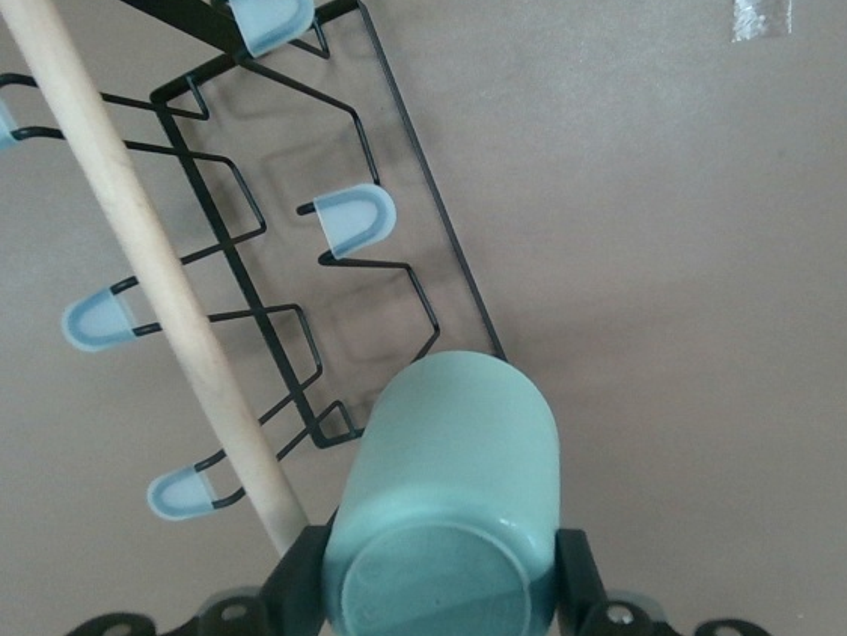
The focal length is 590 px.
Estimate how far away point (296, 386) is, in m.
0.36
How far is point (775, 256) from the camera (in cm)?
32.3
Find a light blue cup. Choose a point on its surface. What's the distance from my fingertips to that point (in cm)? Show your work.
Where the fingertips would meet: pixel (447, 556), depth ≈ 16.4 cm
Light blue cup: pixel (440, 590), depth ≈ 13.0 cm
Forward = object depth - fingertip depth = 13.0 - 16.4 = -3.4 cm
Right of the fingertips ≈ 0.1 cm
Down from the fingertips ≈ -0.5 cm
Straight-line distance = √(forward² + right² + down²) = √((-3.4)² + 0.1² + (-0.5)²) = 3.4 cm
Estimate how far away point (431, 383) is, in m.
0.19
